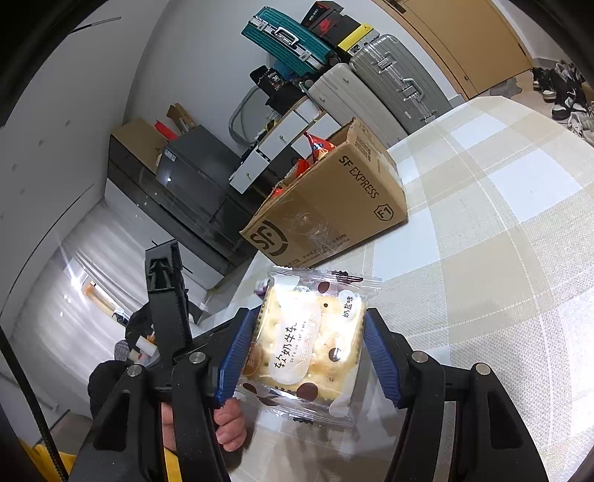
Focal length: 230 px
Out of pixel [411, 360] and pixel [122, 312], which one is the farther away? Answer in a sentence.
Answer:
Pixel [122, 312] is farther.
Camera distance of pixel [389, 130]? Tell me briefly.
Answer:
136.5 cm, roughly.
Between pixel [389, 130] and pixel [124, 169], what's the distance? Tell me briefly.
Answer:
About 323.1 cm, straight-line.
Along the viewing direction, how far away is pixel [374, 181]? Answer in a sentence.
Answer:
It's roughly 22.6 cm from the lens.
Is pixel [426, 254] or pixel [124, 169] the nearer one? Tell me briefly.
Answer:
Looks like pixel [426, 254].
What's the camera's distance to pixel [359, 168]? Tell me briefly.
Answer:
Around 22.0 cm.
